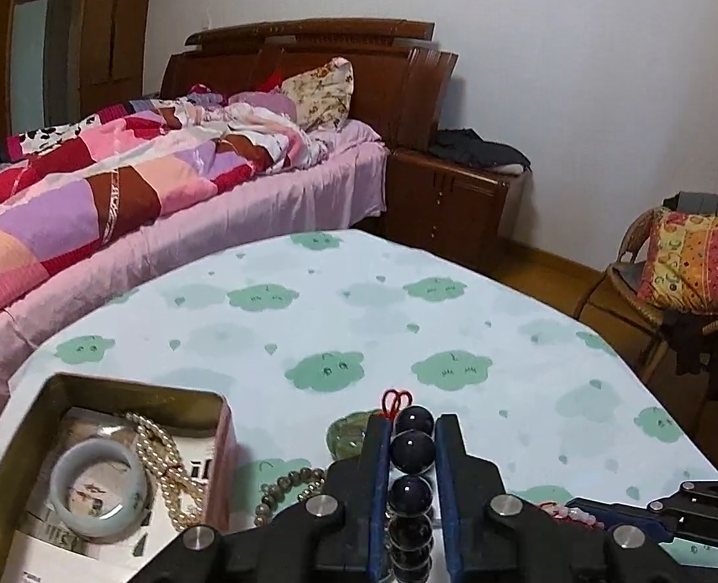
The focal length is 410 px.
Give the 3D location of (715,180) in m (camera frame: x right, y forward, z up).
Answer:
(1.566, 1.243, 0.552)

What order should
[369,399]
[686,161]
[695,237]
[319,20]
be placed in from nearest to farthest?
[369,399]
[695,237]
[686,161]
[319,20]

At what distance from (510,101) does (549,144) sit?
271 mm

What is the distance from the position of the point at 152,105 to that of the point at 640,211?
2666 mm

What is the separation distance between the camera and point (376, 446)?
0.330ft

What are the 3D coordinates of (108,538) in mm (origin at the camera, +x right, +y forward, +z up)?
(-160, 178, -143)

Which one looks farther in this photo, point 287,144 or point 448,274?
point 287,144

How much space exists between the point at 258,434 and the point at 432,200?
149.4 cm

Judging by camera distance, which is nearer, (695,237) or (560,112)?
(695,237)

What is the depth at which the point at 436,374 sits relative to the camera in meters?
0.333

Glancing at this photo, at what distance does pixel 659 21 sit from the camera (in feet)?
3.583

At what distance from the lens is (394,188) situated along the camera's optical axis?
1.704 meters

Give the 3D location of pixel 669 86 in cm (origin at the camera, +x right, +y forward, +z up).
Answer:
(129.4, 120.3, 94.1)

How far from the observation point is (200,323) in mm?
367

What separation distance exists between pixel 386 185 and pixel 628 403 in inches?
60.55

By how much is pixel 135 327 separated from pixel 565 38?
1.898 m

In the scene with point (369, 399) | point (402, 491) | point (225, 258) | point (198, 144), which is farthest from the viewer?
point (198, 144)

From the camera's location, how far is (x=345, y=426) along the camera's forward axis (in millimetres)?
251

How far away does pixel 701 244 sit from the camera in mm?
840

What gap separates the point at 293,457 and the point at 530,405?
0.635 ft

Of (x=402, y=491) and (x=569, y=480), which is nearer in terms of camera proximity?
(x=402, y=491)

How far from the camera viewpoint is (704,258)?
808 millimetres

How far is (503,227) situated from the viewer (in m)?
1.587
